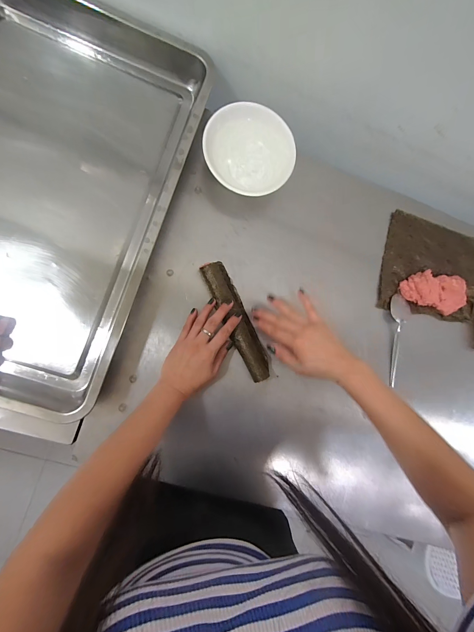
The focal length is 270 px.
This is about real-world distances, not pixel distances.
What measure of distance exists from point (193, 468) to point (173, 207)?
42.1cm

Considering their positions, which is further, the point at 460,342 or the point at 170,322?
the point at 460,342

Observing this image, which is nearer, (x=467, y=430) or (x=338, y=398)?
(x=338, y=398)

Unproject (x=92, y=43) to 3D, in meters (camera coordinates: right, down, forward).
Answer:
(-0.237, -0.445, 0.452)

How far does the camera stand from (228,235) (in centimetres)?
47.4

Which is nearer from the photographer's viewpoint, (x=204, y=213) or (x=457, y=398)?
(x=204, y=213)

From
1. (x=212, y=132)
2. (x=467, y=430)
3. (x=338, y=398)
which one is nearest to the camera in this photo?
(x=212, y=132)

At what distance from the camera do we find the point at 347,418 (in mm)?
478

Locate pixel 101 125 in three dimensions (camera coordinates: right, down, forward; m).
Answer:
(-0.227, -0.318, 0.461)

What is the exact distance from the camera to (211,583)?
0.18 metres

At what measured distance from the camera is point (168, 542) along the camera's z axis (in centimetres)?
32.7

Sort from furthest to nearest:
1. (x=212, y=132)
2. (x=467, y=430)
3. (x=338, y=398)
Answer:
1. (x=467, y=430)
2. (x=338, y=398)
3. (x=212, y=132)

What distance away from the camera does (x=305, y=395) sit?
471 mm

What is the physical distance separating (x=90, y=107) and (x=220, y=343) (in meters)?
0.45

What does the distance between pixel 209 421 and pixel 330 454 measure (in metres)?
0.22

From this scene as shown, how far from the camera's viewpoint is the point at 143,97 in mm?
464

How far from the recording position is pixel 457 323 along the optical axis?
0.54 meters

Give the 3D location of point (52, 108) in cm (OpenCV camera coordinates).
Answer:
(-29.9, -33.4, 44.4)

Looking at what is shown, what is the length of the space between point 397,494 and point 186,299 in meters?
0.51

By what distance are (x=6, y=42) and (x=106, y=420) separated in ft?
1.98

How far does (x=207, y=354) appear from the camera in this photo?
1.329 feet

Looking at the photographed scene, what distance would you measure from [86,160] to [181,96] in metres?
0.19

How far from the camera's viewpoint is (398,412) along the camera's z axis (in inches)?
13.78
